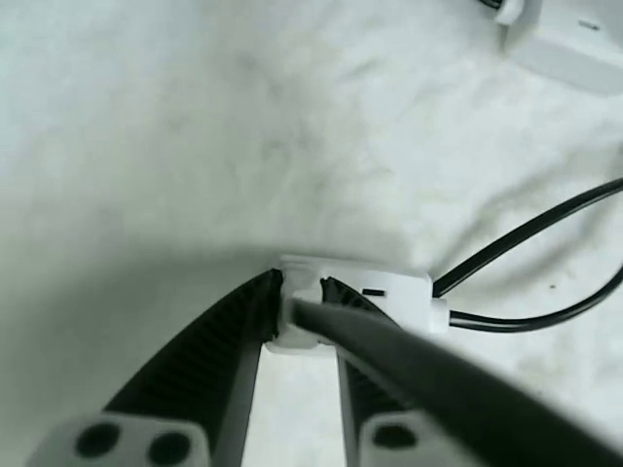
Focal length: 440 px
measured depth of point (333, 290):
12.8 centimetres
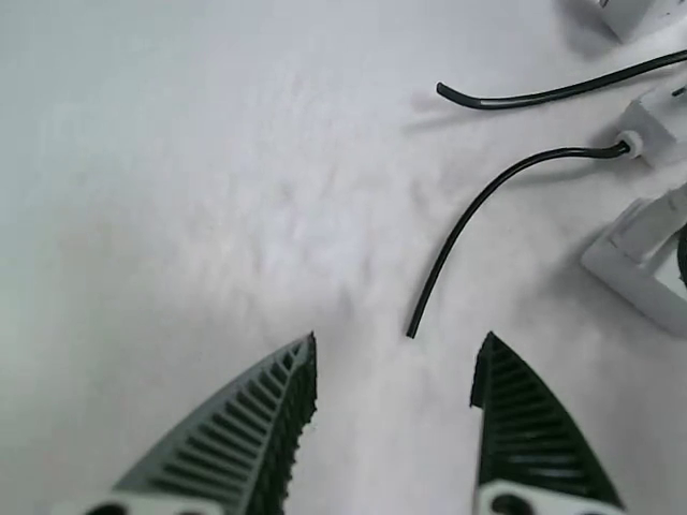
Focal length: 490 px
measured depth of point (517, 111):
19.5 centimetres
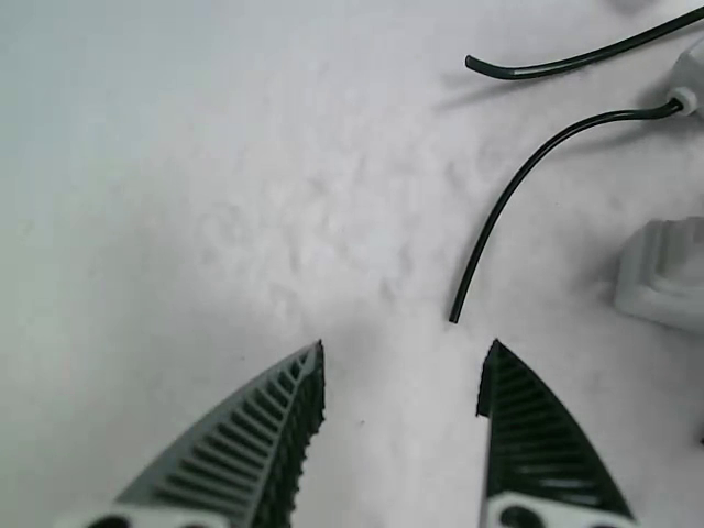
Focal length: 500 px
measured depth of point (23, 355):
18.7 centimetres
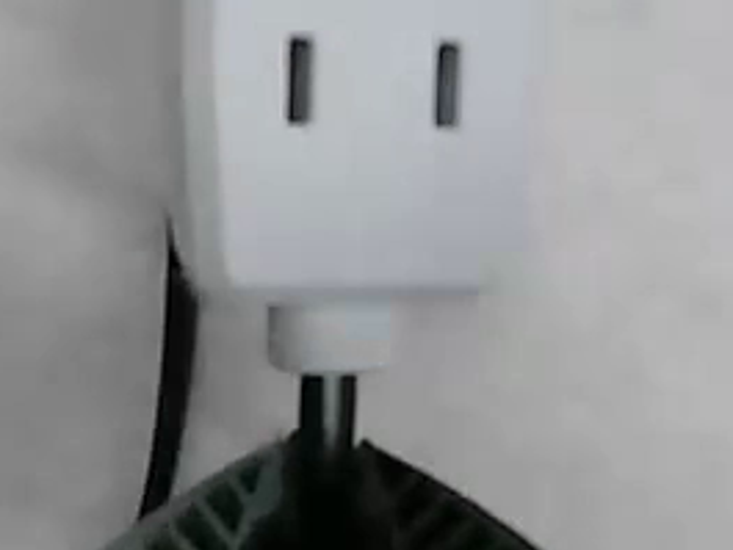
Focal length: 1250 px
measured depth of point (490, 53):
9.8 centimetres
